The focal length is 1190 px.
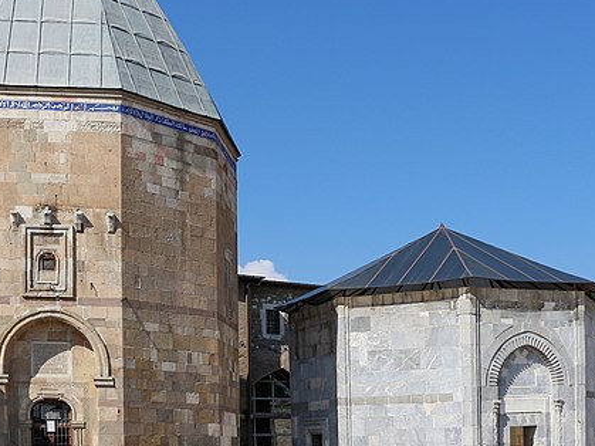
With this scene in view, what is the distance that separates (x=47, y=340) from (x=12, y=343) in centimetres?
62

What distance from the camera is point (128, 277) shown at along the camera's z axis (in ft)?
68.1

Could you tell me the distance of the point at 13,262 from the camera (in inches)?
798

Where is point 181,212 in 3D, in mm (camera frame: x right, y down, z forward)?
(-2156, -197, 21975)

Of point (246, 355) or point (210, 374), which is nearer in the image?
point (210, 374)

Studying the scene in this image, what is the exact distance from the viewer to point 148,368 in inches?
824

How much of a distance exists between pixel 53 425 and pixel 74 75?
614cm

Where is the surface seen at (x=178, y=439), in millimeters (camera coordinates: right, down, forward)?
(-2140, 3880, 21346)

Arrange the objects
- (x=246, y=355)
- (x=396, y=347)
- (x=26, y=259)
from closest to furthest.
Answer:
(x=26, y=259) < (x=396, y=347) < (x=246, y=355)

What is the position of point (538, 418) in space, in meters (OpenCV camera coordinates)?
(5.16, 4.18, 25.65)

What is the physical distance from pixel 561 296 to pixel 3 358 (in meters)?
12.4

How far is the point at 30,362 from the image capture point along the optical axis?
2043cm

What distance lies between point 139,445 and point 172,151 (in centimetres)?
536

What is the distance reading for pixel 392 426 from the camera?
2546 centimetres

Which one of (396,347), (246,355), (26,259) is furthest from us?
(246,355)

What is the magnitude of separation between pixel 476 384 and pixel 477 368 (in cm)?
33

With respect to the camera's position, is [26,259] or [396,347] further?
[396,347]

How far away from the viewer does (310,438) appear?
2796cm

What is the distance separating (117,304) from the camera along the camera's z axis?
20.6 metres

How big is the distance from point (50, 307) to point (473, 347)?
9192 mm

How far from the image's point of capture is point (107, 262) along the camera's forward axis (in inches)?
812

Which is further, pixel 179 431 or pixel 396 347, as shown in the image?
pixel 396 347

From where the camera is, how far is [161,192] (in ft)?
70.7
